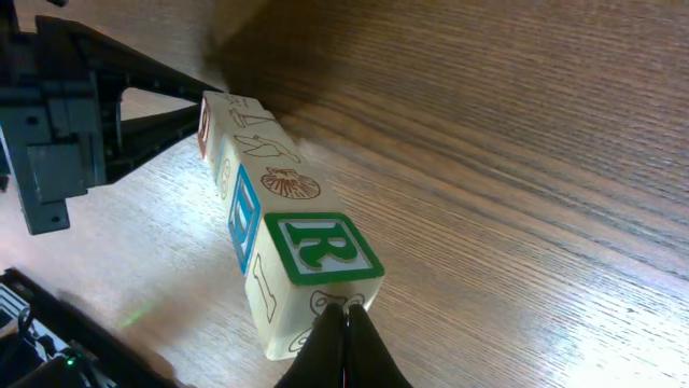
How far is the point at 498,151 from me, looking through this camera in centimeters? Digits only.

15.7

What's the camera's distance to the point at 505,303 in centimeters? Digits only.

17.8

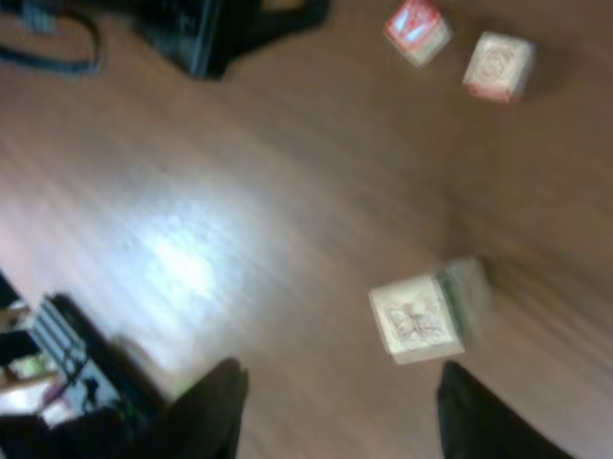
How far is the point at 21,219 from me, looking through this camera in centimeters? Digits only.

60.5

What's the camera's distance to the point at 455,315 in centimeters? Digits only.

17.1

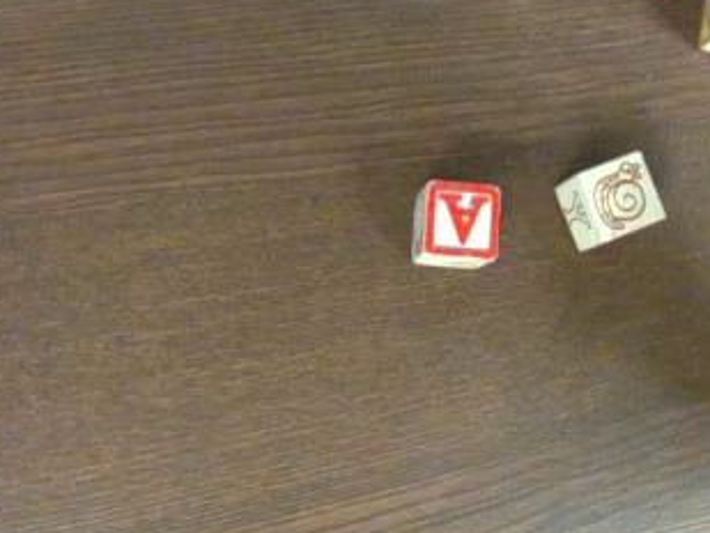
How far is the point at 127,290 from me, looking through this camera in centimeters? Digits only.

30.9

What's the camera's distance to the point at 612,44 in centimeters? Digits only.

34.0

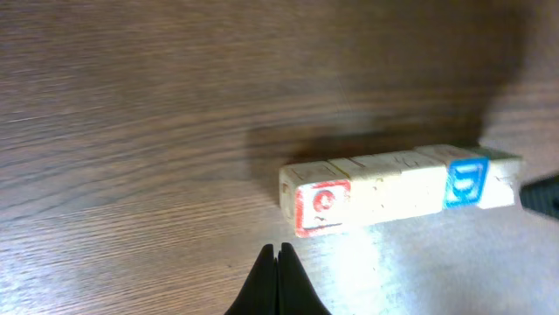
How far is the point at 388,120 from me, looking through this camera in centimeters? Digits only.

17.5

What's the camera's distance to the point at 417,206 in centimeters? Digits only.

16.0

